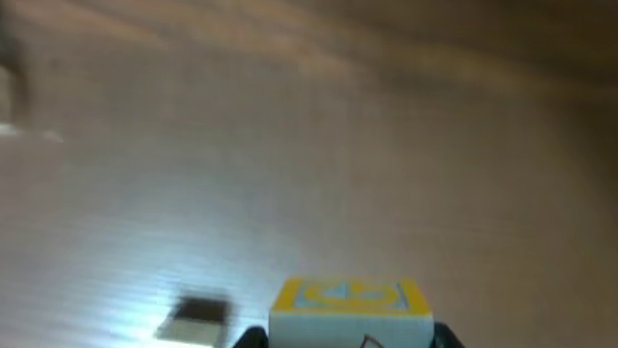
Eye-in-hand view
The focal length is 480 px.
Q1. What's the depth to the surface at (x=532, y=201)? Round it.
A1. It's roughly 25 centimeters from the lens.

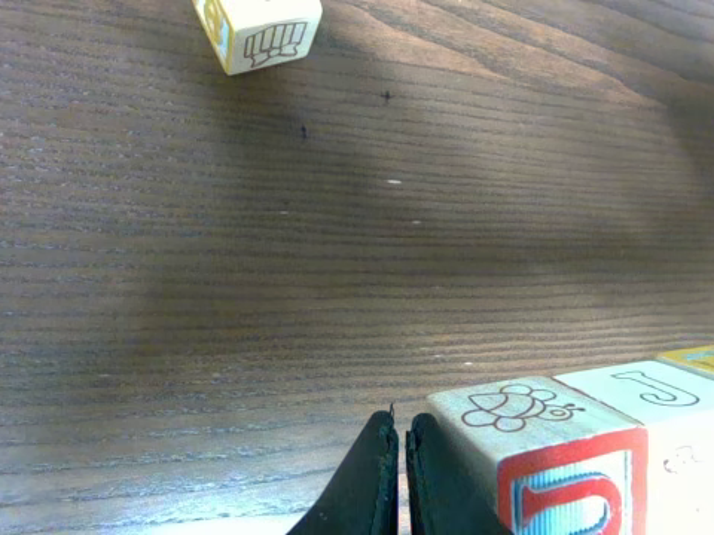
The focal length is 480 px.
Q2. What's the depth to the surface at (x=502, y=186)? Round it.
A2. It's roughly 20 centimeters from the lens.

